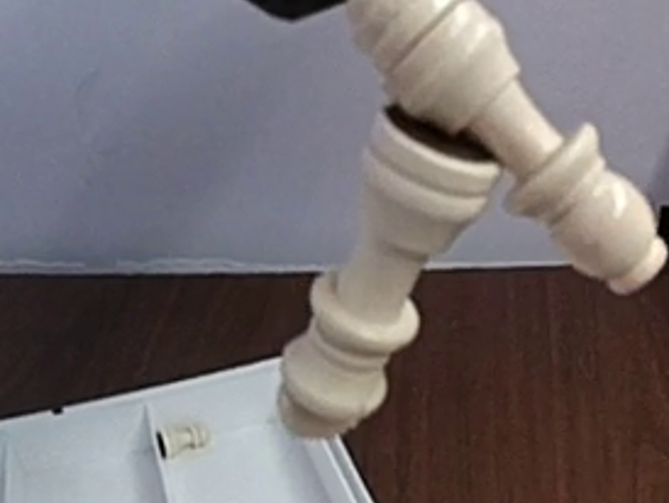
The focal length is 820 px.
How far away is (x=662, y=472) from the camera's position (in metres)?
0.400

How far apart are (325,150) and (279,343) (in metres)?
0.176

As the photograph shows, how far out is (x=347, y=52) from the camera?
605 millimetres

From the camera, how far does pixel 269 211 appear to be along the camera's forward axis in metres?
0.677

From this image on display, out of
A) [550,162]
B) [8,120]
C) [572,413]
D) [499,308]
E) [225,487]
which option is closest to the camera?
[550,162]

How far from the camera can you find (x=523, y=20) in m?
0.578

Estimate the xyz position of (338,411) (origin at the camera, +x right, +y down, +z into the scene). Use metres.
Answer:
(0.001, 0.024, 0.123)

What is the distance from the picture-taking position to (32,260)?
0.732m

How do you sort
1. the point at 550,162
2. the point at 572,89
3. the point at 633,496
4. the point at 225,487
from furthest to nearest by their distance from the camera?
the point at 572,89 > the point at 225,487 > the point at 633,496 > the point at 550,162

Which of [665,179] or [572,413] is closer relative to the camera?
[572,413]

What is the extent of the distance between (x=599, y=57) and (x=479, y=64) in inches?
21.16

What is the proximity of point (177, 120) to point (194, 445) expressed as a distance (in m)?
0.297

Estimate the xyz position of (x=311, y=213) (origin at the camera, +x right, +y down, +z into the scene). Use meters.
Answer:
(-0.019, -0.031, 0.674)

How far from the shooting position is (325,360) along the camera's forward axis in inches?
4.71

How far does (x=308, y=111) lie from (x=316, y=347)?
1.729ft

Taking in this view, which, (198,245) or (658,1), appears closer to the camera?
(658,1)

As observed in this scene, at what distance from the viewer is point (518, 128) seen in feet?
0.318

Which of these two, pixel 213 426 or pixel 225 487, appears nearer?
pixel 225 487

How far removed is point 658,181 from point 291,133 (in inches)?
11.73

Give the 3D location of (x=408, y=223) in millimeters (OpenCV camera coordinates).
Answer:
(9, -3, 102)

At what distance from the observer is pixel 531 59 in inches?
23.31

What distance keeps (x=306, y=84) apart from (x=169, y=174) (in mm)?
142

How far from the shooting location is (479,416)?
46.0 centimetres
